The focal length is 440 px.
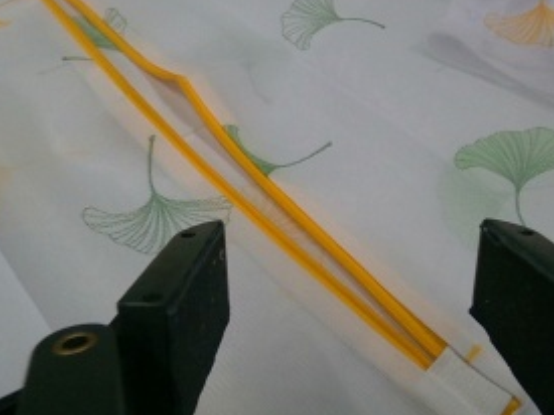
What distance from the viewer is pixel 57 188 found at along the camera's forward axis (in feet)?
0.630

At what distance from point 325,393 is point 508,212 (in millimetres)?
123

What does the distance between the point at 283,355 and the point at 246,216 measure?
6.3 centimetres

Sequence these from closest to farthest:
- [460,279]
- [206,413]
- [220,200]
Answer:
[206,413] < [460,279] < [220,200]

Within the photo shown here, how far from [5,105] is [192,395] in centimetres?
19.3

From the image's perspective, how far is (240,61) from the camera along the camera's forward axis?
0.246 m

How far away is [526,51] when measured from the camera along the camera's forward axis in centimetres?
25.5

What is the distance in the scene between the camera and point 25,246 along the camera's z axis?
18.5 centimetres

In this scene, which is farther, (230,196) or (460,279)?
(230,196)

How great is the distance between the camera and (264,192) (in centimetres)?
20.2

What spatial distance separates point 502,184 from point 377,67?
9.4cm

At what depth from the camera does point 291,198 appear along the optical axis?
200 mm

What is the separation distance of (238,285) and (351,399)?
6.1 cm

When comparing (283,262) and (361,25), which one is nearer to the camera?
(283,262)

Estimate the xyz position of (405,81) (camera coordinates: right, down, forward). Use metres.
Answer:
(0.072, -0.070, 0.240)

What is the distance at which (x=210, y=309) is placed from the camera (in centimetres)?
8.9

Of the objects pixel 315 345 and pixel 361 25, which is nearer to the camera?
pixel 315 345

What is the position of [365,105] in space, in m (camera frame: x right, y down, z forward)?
(0.048, -0.054, 0.231)

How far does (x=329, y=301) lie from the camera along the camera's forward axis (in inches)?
6.83

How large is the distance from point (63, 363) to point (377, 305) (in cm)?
13.1

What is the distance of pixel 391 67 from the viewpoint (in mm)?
245

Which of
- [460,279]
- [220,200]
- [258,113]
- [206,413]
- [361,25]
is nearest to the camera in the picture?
[206,413]

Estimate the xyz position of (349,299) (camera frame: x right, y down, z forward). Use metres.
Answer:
(0.029, 0.037, 0.174)
